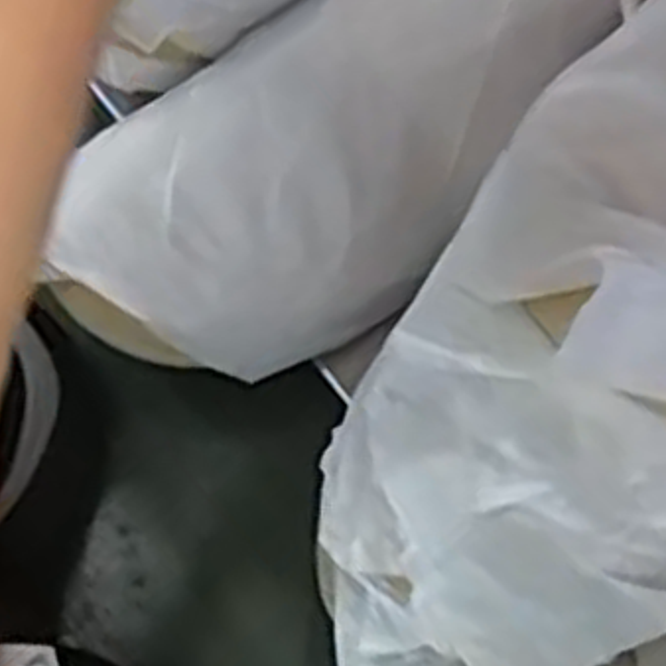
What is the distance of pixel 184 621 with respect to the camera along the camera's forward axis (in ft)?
1.492

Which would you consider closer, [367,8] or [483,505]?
[483,505]

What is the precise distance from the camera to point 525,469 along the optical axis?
311 millimetres

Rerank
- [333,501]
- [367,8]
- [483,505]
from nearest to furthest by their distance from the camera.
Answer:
[483,505]
[333,501]
[367,8]

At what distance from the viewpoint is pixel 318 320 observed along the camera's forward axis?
441mm

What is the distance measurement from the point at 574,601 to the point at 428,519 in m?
0.041

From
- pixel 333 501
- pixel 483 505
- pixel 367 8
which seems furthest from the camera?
pixel 367 8

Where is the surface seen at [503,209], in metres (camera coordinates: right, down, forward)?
(0.044, -0.032, 0.338)

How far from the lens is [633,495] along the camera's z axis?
0.984 ft

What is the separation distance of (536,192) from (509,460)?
6.9 centimetres

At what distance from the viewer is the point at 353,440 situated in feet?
1.264

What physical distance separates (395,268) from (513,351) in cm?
14.4

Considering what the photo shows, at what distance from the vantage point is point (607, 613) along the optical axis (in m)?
0.320

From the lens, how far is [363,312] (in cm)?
45.0

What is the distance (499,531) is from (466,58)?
180 mm

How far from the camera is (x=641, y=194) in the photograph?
1.015 feet

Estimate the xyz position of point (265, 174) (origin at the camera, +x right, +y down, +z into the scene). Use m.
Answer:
(-0.022, -0.052, 0.431)

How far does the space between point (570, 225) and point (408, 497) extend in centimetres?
8.0

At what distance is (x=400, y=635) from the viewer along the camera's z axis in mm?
348

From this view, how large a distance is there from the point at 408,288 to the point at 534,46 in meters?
0.094

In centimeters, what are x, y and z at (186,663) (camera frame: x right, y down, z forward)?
(-4.8, 10.9, 45.2)

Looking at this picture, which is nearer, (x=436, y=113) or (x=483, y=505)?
(x=483, y=505)
